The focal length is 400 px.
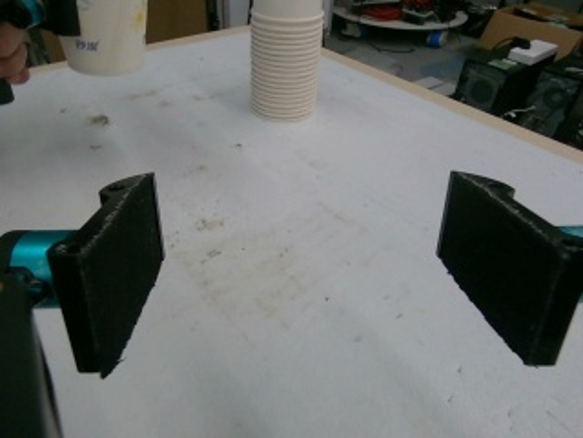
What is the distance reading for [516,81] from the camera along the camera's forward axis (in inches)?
57.12

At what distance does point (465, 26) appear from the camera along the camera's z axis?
295.9 cm

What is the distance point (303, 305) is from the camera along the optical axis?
244 millimetres

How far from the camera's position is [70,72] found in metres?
0.493

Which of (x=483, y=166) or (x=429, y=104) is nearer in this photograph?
(x=483, y=166)

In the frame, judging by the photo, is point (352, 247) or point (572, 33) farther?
point (572, 33)

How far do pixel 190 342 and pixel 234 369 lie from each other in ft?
0.099

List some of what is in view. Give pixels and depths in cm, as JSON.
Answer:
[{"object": "held cup", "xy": [106, 35], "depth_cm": 24.5}]

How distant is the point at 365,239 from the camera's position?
11.50 inches

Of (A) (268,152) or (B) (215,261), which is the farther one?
(A) (268,152)

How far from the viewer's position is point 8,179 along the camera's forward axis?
0.319 meters

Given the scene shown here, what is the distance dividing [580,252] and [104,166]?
0.352 metres

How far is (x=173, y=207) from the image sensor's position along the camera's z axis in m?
0.307

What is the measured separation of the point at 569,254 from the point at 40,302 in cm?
9.8

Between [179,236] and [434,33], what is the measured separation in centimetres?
296.1

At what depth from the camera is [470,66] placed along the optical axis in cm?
147.9

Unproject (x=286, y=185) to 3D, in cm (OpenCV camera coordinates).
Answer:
(-0.4, -2.9, 33.7)

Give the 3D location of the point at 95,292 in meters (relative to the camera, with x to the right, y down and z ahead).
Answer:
(-0.037, 0.014, 0.073)
